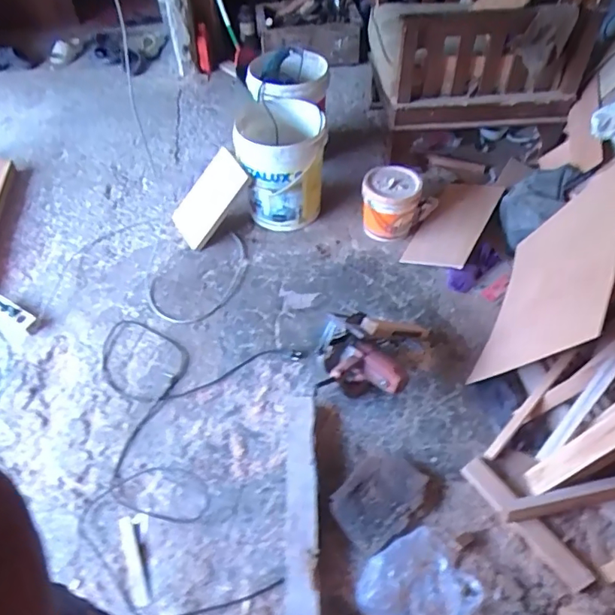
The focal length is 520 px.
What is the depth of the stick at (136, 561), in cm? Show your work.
Edges: (132, 517), (136, 608)
Real size: about 21.0 cm
Size in the image = sqrt((136 - 132)^2 + (608 - 517)^2) = 91 px
Distance from the camera = focal length * real size / size in the image = 520 * 21.0 / 91 = 120.0 cm
